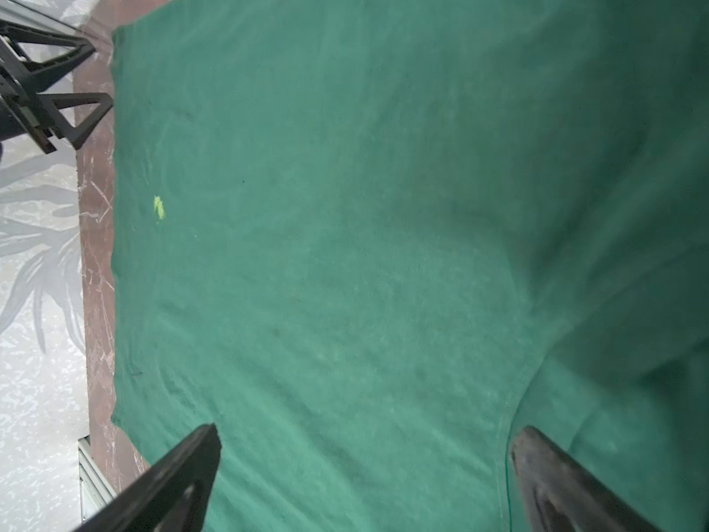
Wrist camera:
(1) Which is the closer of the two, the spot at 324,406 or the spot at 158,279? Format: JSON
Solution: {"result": "spot at 324,406"}
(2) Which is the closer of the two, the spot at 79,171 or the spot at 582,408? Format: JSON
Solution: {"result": "spot at 582,408"}
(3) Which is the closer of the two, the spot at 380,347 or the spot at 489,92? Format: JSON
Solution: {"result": "spot at 489,92"}
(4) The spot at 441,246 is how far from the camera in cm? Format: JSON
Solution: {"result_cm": 15.4}
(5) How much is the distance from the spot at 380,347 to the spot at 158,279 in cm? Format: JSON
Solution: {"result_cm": 30.5}
